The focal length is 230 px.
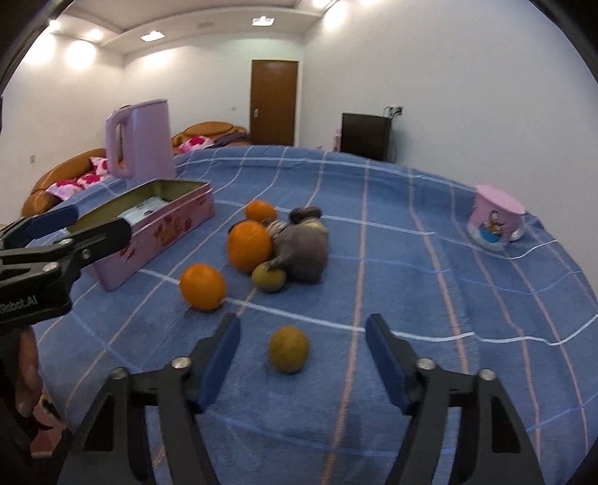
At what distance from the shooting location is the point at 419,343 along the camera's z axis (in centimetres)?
14.8

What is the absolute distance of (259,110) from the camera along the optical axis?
142.18 inches

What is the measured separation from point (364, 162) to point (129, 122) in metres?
0.522

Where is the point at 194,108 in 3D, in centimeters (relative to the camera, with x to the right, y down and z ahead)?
(-193.2, -269.0, 319.6)

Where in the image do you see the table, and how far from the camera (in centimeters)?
[449,261], 23.7 centimeters

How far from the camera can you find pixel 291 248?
0.605 ft

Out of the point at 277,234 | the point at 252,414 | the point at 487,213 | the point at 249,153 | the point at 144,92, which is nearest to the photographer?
the point at 252,414

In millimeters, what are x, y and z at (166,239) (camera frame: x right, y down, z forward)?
(-159, -20, 236)

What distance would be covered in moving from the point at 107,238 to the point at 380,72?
2174 millimetres

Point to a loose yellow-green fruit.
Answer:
[289, 349]

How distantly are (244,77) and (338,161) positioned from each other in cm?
424.2

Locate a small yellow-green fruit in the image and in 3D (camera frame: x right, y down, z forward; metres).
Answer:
(268, 277), at (-0.026, 0.017, 0.183)

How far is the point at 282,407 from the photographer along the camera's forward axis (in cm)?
11.1

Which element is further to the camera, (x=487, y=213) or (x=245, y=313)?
(x=487, y=213)

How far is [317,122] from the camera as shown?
3.007m

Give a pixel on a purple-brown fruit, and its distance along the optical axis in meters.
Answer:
(307, 249), 0.184 meters

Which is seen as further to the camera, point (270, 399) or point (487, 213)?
point (487, 213)

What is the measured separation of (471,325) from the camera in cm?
15.8

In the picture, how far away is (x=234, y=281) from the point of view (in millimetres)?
200

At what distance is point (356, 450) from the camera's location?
0.088 m

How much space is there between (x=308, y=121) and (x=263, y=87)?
46.87 inches
